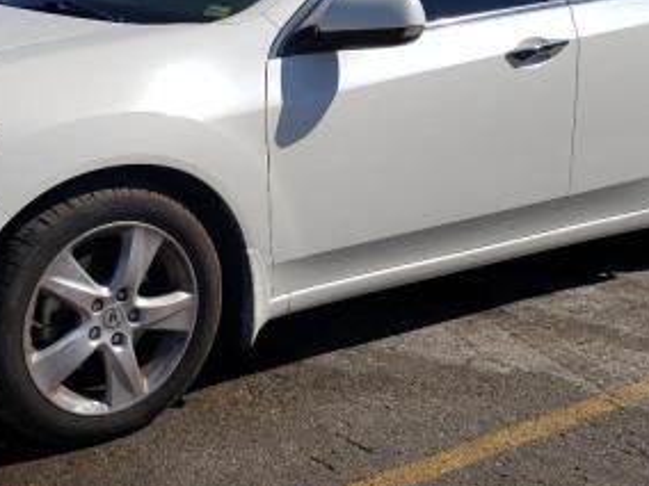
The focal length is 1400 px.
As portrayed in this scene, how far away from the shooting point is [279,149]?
12.7 ft

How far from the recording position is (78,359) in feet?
11.7

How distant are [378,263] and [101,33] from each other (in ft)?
3.55

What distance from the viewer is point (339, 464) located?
3.75 m

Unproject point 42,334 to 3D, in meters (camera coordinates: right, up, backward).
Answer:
(-0.72, -0.23, -3.56)

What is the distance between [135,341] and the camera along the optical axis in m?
3.74

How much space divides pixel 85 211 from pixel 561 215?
1900 millimetres

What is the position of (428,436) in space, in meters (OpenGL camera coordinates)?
(0.29, -0.54, -3.96)

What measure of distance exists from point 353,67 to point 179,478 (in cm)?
127

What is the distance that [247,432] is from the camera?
3911 millimetres

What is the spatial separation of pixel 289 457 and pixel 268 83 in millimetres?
1021

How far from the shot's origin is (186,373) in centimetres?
382

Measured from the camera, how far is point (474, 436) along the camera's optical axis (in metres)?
3.98

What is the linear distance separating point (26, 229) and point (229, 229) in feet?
2.12

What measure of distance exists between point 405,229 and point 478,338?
2.26 ft

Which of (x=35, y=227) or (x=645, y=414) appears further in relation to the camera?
(x=645, y=414)

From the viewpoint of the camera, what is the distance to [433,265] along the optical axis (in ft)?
14.5

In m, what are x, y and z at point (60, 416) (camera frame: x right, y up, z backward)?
(-0.68, -0.45, -3.58)

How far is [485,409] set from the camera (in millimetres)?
4176

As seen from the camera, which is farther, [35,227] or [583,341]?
[583,341]

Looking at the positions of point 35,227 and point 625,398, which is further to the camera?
point 625,398
